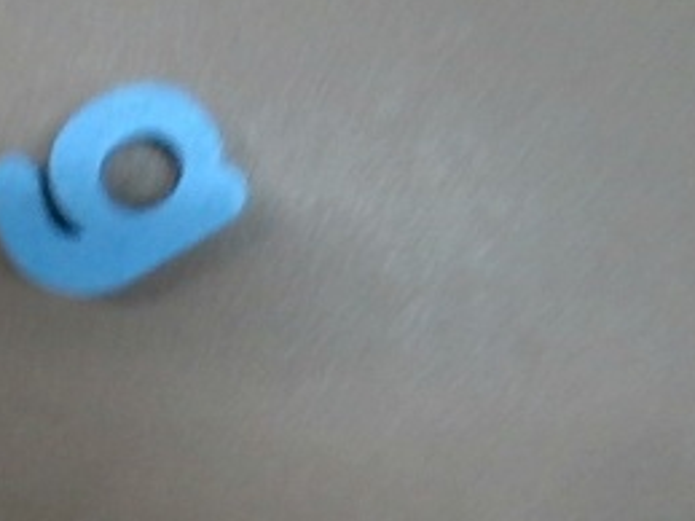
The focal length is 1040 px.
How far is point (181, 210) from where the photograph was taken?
0.460 ft

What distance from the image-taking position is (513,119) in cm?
15.8

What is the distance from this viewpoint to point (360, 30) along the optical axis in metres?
0.152

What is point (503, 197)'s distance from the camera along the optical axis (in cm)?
15.8

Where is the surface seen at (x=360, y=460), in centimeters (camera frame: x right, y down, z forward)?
(0.2, 3.0, 15.4)

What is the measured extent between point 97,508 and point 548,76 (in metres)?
0.091

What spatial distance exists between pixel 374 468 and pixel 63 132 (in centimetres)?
6.6

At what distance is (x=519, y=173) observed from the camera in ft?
0.519

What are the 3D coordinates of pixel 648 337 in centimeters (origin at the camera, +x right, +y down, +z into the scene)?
(4.5, 1.2, 16.3)

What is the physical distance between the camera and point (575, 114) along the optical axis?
0.160 metres

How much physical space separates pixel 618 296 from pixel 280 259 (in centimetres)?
5.1

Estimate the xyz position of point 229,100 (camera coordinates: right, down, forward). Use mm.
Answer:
(-17, -23, 148)

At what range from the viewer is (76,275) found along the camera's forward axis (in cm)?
13.7

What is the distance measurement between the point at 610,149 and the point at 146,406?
0.078 meters

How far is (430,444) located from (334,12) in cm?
6.4

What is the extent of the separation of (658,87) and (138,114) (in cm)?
7.7

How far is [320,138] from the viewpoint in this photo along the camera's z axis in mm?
151

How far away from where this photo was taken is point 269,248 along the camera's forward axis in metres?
0.150
